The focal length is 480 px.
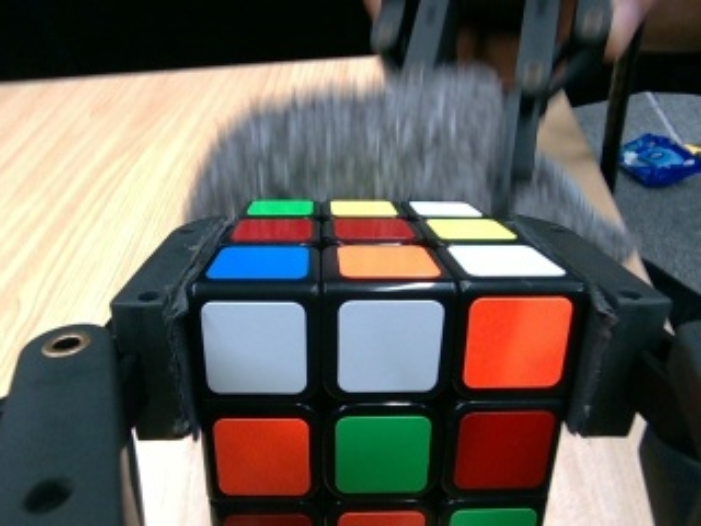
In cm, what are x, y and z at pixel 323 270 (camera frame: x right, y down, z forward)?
(-0.4, 0.1, 7.2)

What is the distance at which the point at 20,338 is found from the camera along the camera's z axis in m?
0.255

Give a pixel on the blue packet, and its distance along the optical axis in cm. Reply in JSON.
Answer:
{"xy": [662, 161], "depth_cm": 126.0}

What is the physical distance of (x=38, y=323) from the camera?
262 mm

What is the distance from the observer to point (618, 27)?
5.80 inches

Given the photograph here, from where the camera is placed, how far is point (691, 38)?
0.300m

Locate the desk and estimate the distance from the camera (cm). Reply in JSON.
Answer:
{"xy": [36, 209], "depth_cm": 33.6}

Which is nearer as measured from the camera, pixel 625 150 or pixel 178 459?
pixel 178 459

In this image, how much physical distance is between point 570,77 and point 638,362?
10.4 cm

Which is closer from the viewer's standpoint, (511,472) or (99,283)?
(511,472)

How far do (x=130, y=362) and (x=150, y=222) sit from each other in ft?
0.887

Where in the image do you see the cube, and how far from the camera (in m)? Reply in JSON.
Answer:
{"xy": [386, 362], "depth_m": 0.073}

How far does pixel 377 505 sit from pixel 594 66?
0.136m

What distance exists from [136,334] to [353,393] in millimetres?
34

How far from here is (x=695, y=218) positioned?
118.7cm

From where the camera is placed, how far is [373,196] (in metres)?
0.117

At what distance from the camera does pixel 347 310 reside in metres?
0.068

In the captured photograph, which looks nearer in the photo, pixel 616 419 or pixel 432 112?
pixel 616 419

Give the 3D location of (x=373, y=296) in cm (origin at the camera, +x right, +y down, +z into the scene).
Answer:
(0.3, 0.5, 6.7)

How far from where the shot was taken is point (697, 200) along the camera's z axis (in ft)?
4.029
